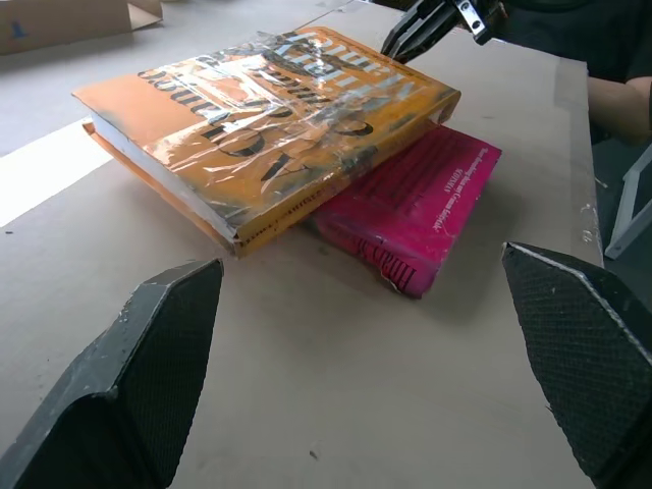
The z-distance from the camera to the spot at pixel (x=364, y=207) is 23.7 centimetres.
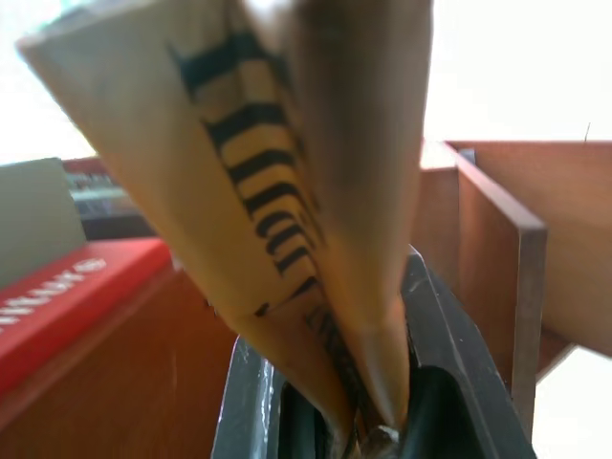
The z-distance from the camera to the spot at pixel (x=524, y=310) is 15.1 centimetres.
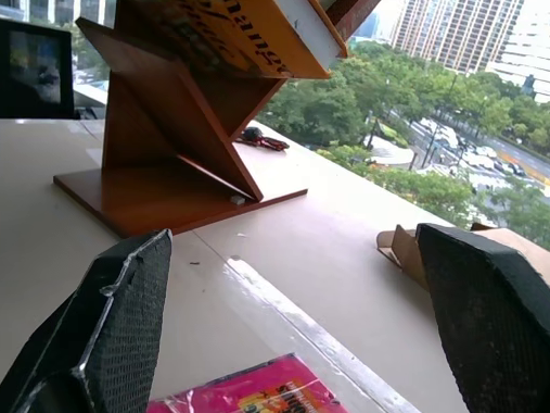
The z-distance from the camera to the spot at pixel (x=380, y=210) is 67.5 centimetres.
